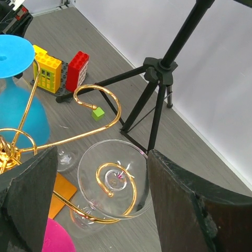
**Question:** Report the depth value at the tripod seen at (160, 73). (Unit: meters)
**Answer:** approximately 0.408 m

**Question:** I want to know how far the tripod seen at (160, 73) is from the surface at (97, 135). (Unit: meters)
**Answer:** approximately 0.273 m

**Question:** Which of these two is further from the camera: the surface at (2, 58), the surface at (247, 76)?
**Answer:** the surface at (247, 76)

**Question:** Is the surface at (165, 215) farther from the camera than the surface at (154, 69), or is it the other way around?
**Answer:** the surface at (154, 69)

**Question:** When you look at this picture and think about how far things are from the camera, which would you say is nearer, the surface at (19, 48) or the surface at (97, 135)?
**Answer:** the surface at (19, 48)

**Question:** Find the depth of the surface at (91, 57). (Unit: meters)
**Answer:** approximately 0.753 m

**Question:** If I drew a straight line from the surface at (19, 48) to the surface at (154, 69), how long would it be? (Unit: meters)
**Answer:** approximately 0.227 m

